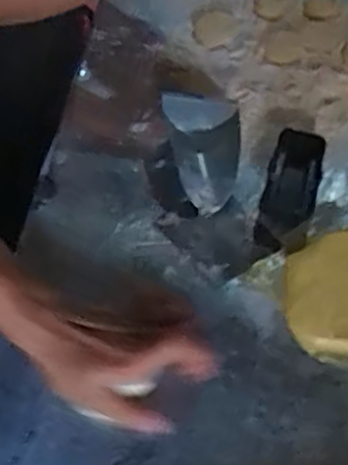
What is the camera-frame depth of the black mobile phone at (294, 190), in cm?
63.1
